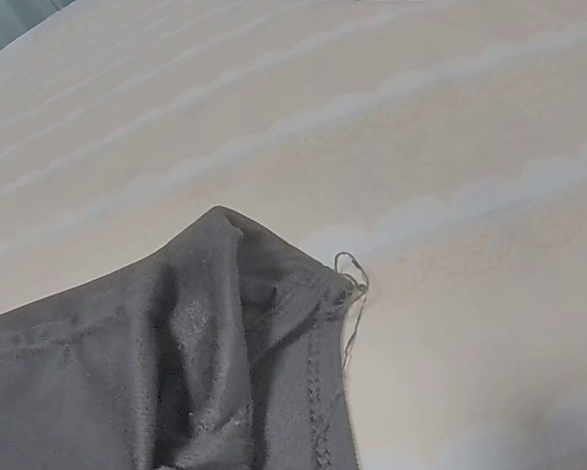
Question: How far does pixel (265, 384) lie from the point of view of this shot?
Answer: 11.3 centimeters.

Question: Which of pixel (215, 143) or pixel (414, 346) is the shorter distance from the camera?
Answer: Pixel (414, 346).

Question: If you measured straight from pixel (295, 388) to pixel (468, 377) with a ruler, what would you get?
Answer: 5.0 centimeters.

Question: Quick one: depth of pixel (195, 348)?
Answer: 10.9 centimeters.

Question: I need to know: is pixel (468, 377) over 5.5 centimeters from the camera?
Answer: Yes.

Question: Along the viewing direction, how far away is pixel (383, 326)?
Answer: 12.3 centimeters.

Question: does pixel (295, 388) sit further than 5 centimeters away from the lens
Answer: Yes.

